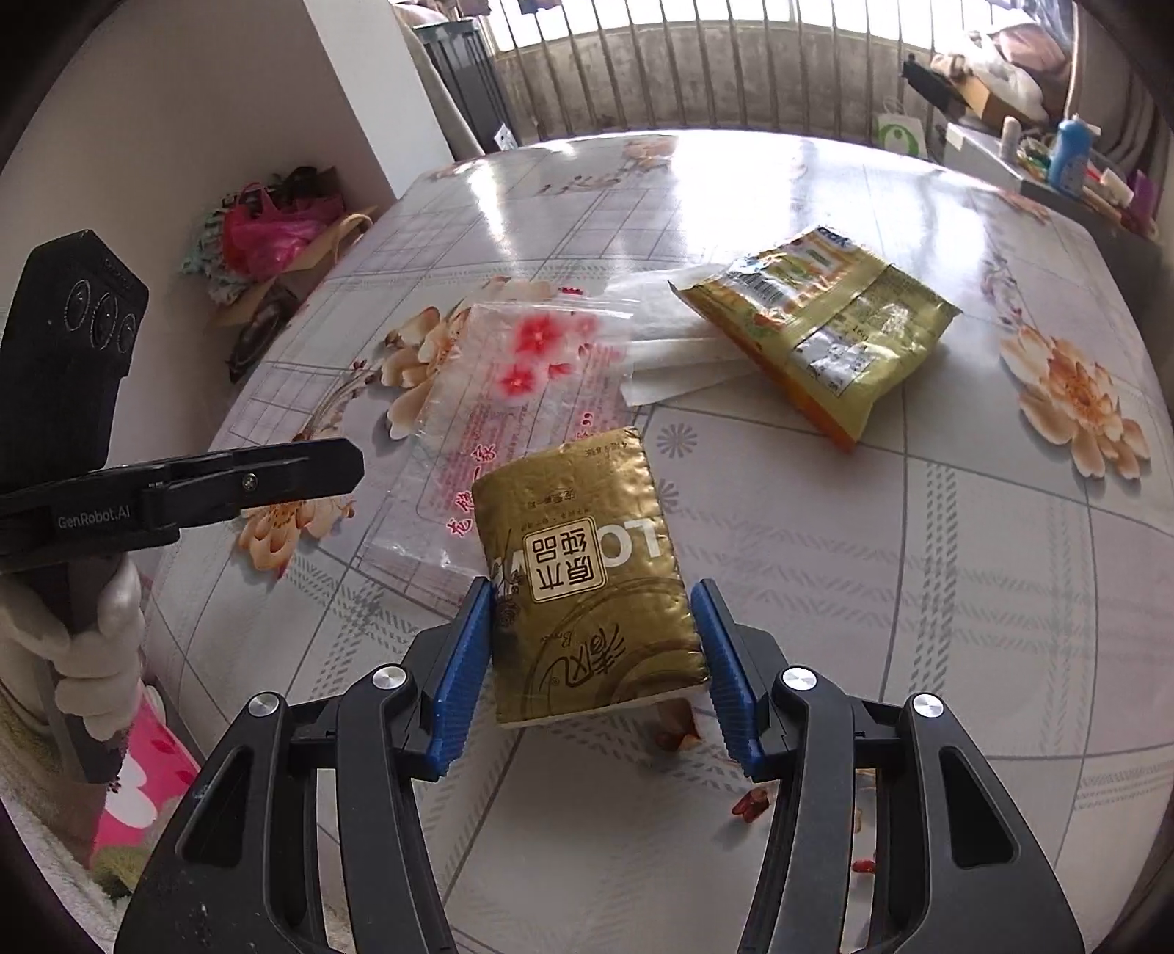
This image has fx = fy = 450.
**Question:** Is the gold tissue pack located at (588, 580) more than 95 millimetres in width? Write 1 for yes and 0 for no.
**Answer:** 0

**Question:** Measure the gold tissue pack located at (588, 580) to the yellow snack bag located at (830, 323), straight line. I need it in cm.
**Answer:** About 12.5 centimetres

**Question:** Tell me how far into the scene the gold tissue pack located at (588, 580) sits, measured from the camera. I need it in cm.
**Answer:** About 10.1 centimetres

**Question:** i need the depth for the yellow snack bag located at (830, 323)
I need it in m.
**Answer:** About 0.142 metres

